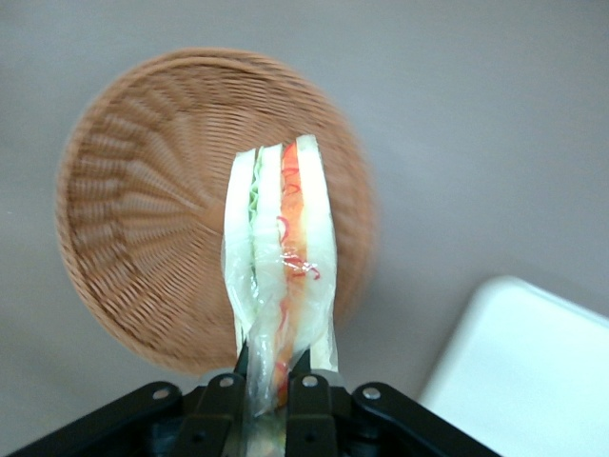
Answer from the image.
Point to any tray, then give the depth in mm.
Answer: x=532, y=371, 360 mm
Please report the distance between the lens and the point at x=531, y=164. In mm, please. No need to be exact.
Answer: 342
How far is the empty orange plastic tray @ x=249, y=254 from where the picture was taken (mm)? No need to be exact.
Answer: No empty orange plastic tray visible.
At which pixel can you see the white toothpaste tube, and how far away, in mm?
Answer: Not in frame.
depth from camera for the basket @ x=143, y=210
In mm, please. No need to be exact.
Answer: 374
Estimate depth: the point at x=215, y=102. In mm, please. No need to be exact.
Answer: 351
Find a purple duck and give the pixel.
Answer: No purple duck in this image.
At which pixel can you see a sandwich, and how far away, in mm?
Answer: x=282, y=228, 164 mm
